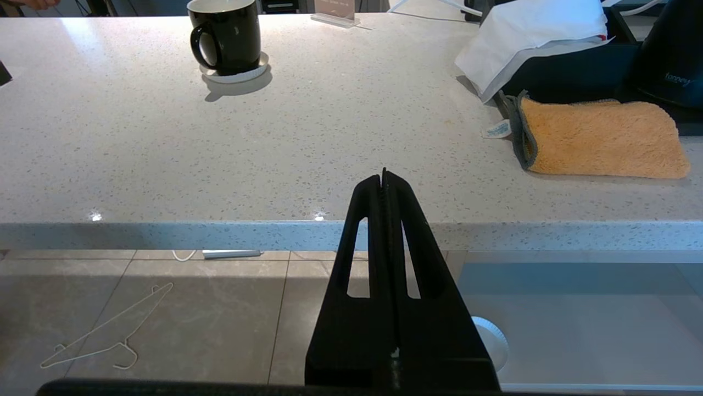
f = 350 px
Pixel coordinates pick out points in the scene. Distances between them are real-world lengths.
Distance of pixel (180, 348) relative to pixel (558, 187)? 112.7 cm
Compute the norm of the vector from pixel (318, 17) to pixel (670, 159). 56.8 cm
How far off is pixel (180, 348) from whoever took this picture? 105.8 cm
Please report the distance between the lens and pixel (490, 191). 30.7 cm
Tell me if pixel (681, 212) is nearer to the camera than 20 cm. no
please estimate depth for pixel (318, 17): 64.4 cm
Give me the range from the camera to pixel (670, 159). 30.7 cm
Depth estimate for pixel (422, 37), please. 55.9 cm
